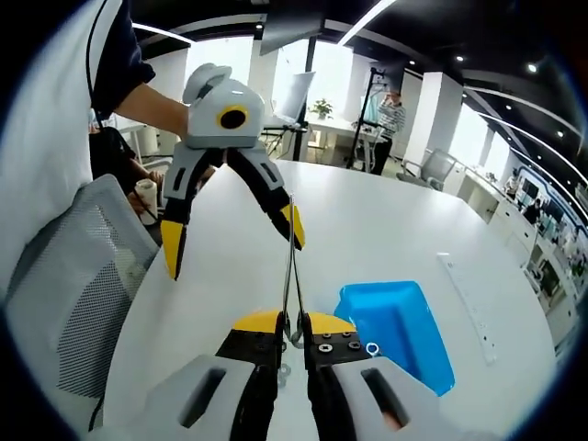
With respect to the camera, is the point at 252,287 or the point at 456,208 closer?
the point at 252,287

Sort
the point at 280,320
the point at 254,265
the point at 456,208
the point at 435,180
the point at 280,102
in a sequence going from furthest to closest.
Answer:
the point at 435,180 > the point at 280,102 > the point at 456,208 > the point at 254,265 > the point at 280,320

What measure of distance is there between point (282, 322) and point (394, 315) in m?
0.220

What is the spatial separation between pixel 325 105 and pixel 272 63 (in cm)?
178.2

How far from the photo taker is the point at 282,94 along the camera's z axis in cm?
84.3

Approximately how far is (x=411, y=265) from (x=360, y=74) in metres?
4.409

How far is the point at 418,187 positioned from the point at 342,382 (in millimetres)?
875

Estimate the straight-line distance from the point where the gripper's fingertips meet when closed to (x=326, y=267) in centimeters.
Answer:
18.3

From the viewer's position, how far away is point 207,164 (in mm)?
184

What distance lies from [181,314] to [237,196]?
0.305 meters

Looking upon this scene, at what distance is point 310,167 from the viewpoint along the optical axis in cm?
66.0

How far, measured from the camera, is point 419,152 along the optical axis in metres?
3.254

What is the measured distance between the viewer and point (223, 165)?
1.912ft

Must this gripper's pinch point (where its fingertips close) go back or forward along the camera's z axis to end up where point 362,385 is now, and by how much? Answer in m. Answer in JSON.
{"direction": "back", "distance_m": 0.081}

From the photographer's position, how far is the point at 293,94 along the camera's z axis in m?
0.723

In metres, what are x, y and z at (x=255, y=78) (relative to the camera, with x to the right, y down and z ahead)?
(-0.828, -3.091, 3.189)

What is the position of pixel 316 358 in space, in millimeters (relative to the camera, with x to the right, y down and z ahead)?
(8, 53, 63)

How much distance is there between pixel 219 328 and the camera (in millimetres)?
197

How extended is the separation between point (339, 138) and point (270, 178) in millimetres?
2744

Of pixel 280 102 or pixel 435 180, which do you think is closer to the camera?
pixel 280 102

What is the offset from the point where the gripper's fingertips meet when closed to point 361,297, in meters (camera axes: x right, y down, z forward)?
(0.080, 0.029, 0.098)

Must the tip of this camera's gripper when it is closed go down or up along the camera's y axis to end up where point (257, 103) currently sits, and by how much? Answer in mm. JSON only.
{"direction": "up", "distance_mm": 169}

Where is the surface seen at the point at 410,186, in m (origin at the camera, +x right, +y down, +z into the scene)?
(0.478, -0.158, 0.696)

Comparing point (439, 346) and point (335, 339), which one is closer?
point (335, 339)

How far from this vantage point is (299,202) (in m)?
0.455

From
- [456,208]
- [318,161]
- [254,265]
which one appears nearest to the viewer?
[254,265]

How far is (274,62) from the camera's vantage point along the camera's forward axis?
2.956m
